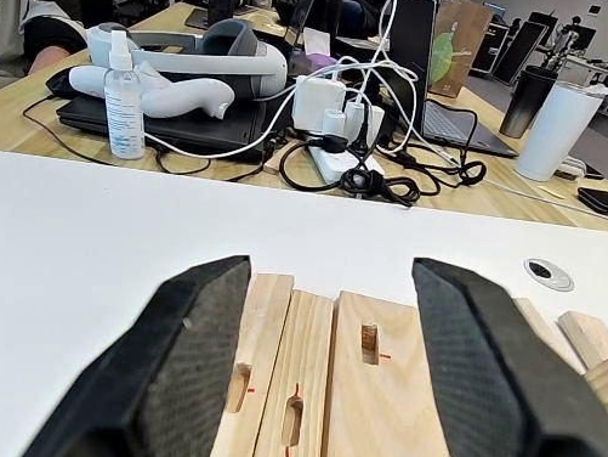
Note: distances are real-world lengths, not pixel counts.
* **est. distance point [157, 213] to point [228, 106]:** 9.9 inches
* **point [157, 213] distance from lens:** 15.0 inches
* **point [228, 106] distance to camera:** 22.4 inches
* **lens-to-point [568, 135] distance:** 26.3 inches
